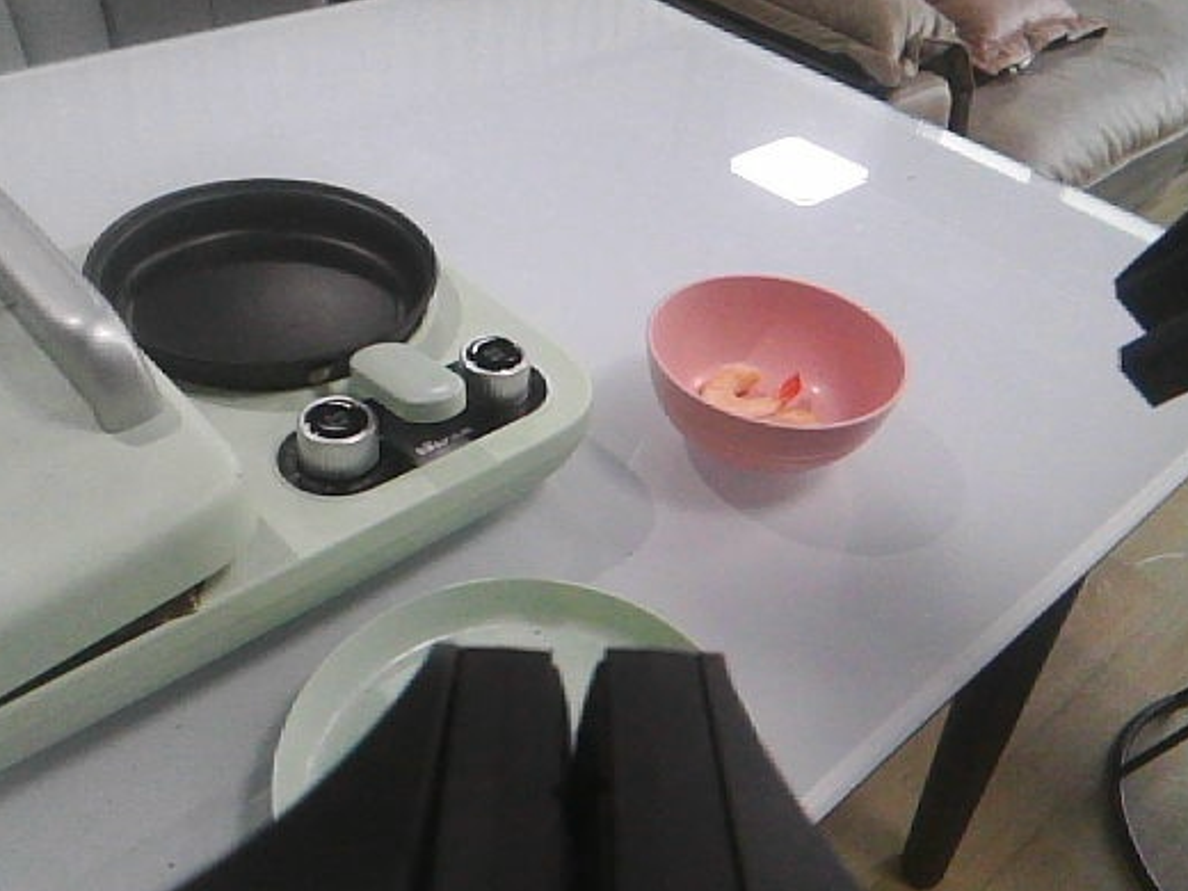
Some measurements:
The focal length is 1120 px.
### What is the distance between the camera and the pink bowl? Round it.
About 63 cm

### I'm curious how wide the pink bowl is. Round it.
About 13 cm

### Find the real distance, not the image one, between the pink bowl at pixel [777, 325] and the green plate at pixel [574, 622]. Round it.
About 23 cm

